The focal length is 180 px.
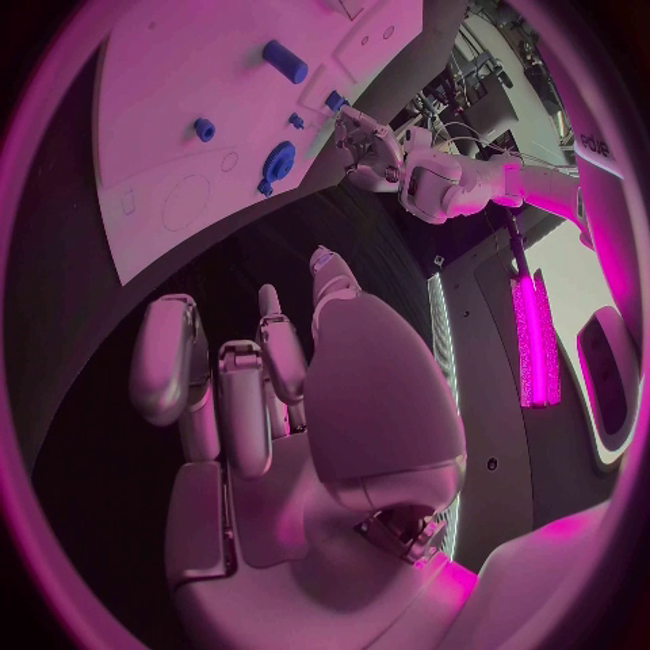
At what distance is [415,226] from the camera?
86.89 inches

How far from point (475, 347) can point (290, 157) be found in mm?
1880

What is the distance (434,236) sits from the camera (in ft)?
7.160

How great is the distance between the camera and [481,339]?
131.3cm

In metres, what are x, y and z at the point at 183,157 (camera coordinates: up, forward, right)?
(0.120, 0.109, -0.123)

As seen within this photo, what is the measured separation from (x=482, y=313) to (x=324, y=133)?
2.022 meters

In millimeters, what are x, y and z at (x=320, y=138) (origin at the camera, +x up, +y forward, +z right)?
(296, 290, 0)

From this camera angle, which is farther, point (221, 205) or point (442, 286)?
point (442, 286)

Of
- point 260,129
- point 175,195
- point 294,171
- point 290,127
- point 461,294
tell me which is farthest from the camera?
point 461,294

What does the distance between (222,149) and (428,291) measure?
2.857 meters

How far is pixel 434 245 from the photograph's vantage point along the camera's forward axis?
7.325 feet

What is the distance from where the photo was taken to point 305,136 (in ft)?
0.812

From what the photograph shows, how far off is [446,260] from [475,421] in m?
1.971

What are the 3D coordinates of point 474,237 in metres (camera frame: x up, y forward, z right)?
(1.025, 1.995, 2.275)

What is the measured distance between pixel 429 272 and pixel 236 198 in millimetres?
2828

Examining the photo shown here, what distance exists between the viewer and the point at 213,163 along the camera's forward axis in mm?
147

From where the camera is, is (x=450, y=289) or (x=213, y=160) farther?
(x=450, y=289)

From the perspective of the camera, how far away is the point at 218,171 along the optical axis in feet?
0.538

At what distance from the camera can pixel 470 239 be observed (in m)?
2.025

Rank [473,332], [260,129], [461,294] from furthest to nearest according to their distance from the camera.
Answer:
1. [461,294]
2. [473,332]
3. [260,129]

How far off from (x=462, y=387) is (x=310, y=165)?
1.684 m

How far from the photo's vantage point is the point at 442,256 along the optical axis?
88.80 inches
